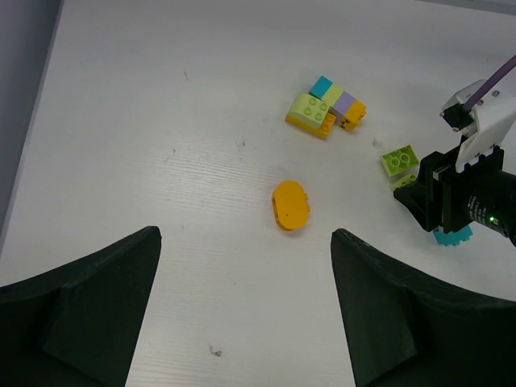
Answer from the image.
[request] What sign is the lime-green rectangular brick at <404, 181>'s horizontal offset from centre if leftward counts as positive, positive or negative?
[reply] negative
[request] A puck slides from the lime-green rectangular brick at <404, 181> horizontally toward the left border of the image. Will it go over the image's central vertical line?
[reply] yes
